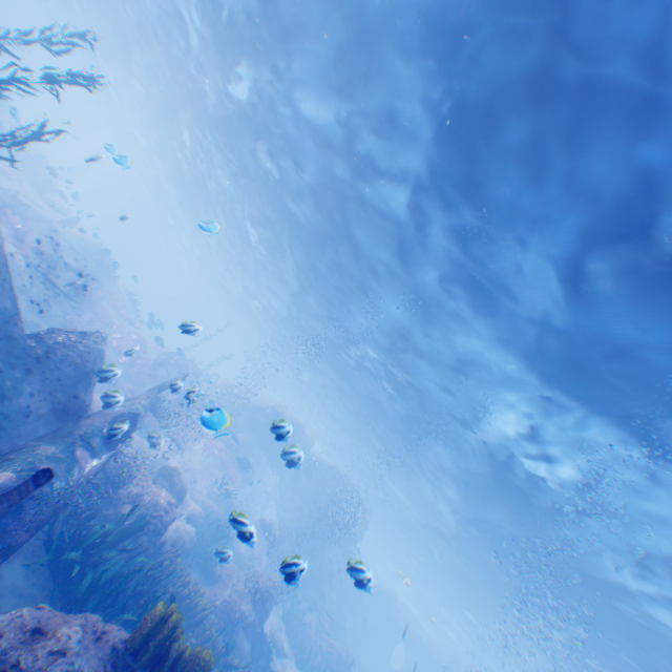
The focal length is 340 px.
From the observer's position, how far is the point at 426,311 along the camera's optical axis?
1420cm

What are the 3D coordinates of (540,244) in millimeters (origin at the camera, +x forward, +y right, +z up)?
(8984, 5461, 2457)

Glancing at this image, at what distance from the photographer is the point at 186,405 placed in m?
22.5

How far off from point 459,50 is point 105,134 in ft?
254

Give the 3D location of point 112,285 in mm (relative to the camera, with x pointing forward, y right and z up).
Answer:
(26547, -17629, 4024)

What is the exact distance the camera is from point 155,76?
2564cm

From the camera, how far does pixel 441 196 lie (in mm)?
10703

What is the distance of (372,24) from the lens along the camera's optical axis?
960 centimetres

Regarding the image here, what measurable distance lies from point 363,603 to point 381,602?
497 centimetres

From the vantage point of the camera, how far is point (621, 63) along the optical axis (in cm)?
615

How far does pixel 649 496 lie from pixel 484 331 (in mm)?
6830

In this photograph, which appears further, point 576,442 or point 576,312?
point 576,442

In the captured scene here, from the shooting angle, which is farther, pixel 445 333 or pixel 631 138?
pixel 445 333

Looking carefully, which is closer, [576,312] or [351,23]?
[576,312]

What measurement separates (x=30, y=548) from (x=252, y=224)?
22.9 metres

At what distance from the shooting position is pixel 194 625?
9.61 metres

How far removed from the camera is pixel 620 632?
48.9ft

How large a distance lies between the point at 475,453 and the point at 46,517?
1658cm

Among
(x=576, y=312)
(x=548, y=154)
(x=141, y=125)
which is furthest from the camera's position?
(x=141, y=125)

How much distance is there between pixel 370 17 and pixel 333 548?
31.0 m

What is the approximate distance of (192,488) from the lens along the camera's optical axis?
57.5 ft

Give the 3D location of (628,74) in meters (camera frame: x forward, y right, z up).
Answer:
(6.14, 5.35, 4.79)

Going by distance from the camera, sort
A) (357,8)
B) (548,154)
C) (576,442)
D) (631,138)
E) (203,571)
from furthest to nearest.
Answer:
(203,571) → (576,442) → (357,8) → (548,154) → (631,138)
